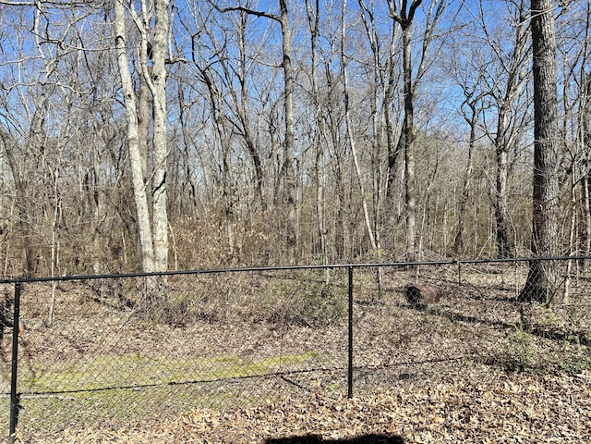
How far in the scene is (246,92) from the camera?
1587 centimetres

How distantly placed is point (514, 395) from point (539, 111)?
551 centimetres

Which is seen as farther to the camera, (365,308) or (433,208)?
(433,208)

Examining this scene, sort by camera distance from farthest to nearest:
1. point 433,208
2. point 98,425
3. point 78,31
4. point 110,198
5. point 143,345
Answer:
point 433,208
point 110,198
point 78,31
point 143,345
point 98,425

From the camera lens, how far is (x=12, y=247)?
8.21 m

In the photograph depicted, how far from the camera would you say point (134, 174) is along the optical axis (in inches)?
286

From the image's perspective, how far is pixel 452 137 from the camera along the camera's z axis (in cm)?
2022

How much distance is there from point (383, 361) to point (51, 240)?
6.08 m

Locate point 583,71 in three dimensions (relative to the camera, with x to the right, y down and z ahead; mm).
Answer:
(8031, -4190, 10664)

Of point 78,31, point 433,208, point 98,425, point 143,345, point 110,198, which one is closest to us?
point 98,425

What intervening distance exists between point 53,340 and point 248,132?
10.6 metres

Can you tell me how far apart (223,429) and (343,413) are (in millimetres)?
1155

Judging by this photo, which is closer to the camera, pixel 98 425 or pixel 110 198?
pixel 98 425

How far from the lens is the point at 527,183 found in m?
9.09

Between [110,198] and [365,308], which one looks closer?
[365,308]

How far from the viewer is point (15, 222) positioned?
7.83 m

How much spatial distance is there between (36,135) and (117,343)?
27.5 feet

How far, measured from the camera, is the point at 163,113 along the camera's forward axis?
25.0ft

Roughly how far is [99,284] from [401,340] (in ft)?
23.0

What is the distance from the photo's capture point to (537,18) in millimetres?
7273

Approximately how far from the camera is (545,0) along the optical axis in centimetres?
692

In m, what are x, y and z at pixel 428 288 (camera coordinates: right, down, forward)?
(2.65, 1.31, 7.59)

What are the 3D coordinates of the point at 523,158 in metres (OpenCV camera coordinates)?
(6.36, -1.77, 10.66)
